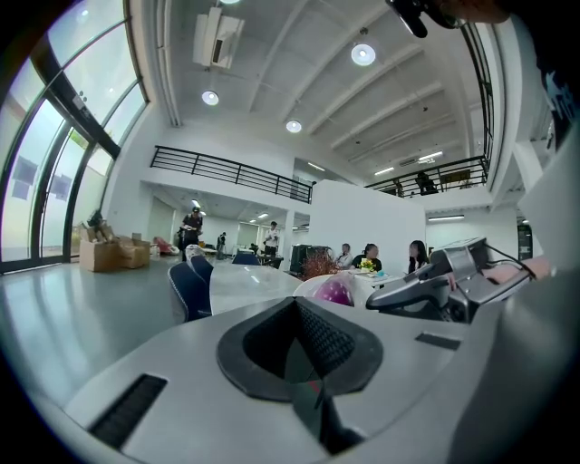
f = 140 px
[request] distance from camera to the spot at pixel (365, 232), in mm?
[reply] roughly 3100 mm
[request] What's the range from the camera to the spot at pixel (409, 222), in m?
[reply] roughly 2.47 m
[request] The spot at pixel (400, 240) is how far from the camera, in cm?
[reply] roughly 254 cm
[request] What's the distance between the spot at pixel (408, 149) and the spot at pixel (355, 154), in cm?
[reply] roughly 238 cm
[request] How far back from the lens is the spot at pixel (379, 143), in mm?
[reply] roughly 4556 mm
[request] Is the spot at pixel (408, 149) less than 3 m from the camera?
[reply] no
